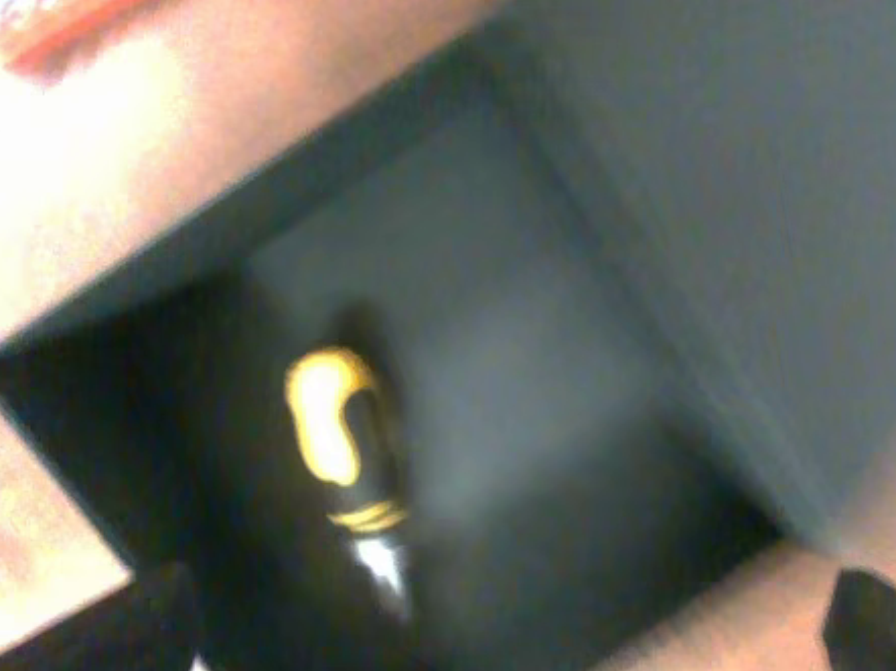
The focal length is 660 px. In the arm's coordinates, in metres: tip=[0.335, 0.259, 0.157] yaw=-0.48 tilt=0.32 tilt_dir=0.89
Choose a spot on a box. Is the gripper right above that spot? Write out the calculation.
Box: pixel (416, 217)
Going straight down, the gripper lands at: (485, 396)
Error right in the image ≈ -0.027 m
Error up in the image ≈ 0.072 m
Image right, in the arm's axes = (cos(yaw), sin(yaw)) = (cos(-0.48), sin(-0.48)) = (0.887, -0.462)
Image up, in the arm's axes = (-sin(yaw), cos(yaw)) = (0.462, 0.887)
Move = error right · image right + error up · image up = -0.027 · (0.887, -0.462) + 0.072 · (0.462, 0.887) = (0.009, 0.076) m
New position = tip + move = (0.335, 0.259) + (0.009, 0.076) = (0.344, 0.335) m
Length of the move = √(0.009² + 0.076²) = 0.077 m
Lined up (within 0.02 m)? 0.077 ≥ 0.02, so no
